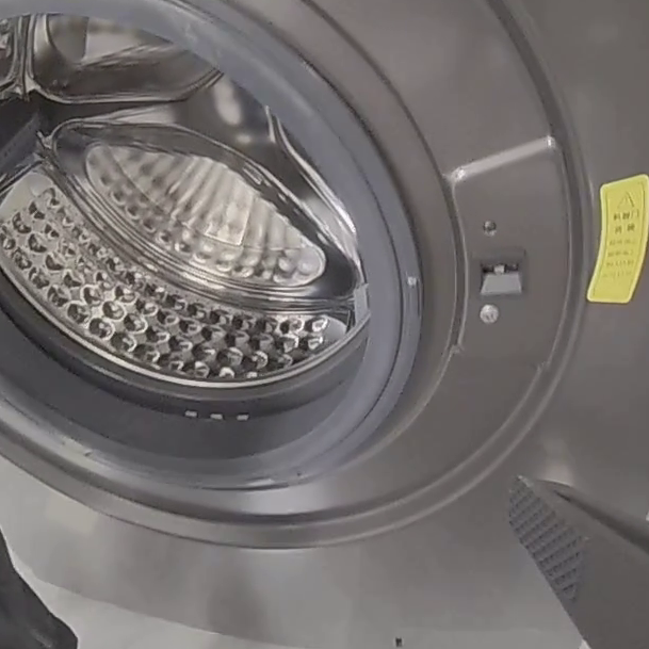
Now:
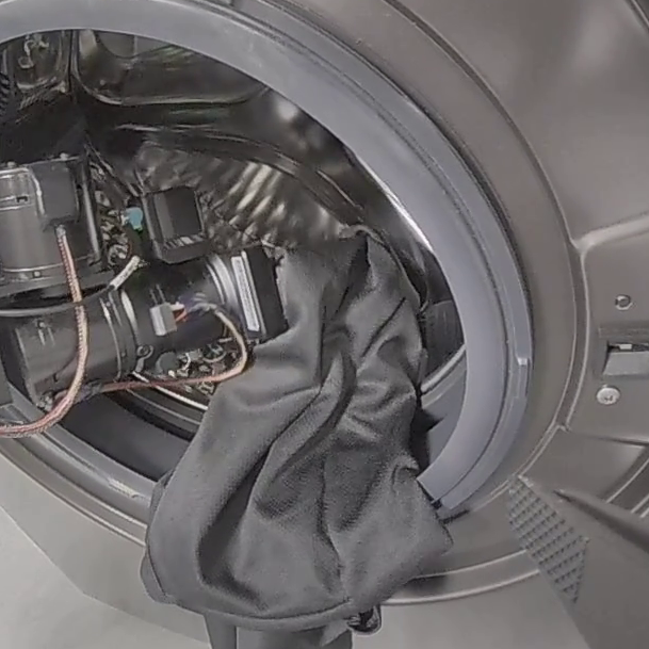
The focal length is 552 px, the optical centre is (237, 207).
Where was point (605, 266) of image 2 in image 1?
[472, 197]
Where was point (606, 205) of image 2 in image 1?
[469, 147]
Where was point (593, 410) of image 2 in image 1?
[478, 330]
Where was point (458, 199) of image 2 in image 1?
[349, 145]
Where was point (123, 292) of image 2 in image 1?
moved
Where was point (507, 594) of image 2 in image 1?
[431, 527]
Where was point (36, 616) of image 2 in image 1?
out of view
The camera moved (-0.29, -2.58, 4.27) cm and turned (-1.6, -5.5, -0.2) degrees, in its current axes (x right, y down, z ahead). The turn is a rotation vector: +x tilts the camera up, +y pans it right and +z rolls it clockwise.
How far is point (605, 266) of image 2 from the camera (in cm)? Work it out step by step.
Match in image 1: (472, 197)
Lens distortion: too large to triangulate
Estimated depth ~ 14.8 cm
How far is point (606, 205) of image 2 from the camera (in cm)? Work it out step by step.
Match in image 1: (469, 147)
Lens distortion: too large to triangulate
Estimated depth ~ 13.9 cm
